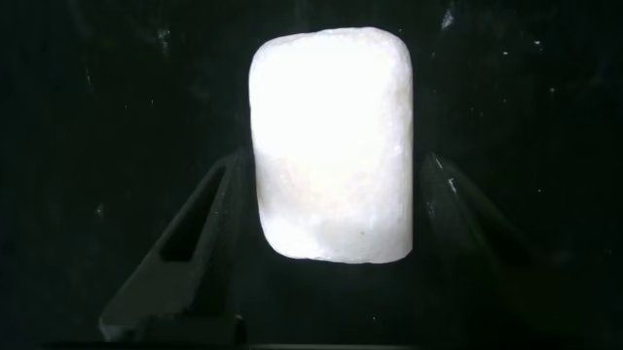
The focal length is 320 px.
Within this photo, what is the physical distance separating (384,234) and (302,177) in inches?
1.30

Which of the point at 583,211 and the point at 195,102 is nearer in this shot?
the point at 583,211

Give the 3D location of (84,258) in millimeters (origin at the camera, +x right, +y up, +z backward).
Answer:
(-135, -48, -187)

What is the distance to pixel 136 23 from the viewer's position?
14.8 centimetres

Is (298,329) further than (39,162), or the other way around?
(39,162)

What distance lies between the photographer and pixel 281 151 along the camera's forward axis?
0.10m

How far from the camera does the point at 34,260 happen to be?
19.9 centimetres

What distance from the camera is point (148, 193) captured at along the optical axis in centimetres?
16.5

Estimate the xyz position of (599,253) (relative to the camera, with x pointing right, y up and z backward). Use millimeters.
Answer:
(105, -27, -113)

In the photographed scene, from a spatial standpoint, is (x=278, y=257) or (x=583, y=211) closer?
(x=583, y=211)

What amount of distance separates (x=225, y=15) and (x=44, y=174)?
0.479ft

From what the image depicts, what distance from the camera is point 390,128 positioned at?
0.10 metres

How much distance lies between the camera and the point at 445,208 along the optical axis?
100 mm

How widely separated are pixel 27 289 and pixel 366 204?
237 millimetres

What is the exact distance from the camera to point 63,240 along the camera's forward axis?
0.19 metres

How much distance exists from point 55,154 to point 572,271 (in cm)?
25.5

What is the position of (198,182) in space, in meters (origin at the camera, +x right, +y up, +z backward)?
(-0.055, -0.002, -0.155)

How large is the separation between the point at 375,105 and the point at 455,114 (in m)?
0.04

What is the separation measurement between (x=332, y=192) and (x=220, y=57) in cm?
8.3

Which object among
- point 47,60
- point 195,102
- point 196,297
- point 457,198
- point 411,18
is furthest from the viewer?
point 47,60

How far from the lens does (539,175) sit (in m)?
0.11

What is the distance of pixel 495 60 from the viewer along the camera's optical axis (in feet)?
0.36

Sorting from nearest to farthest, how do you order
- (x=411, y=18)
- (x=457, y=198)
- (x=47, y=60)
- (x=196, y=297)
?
(x=196, y=297), (x=457, y=198), (x=411, y=18), (x=47, y=60)
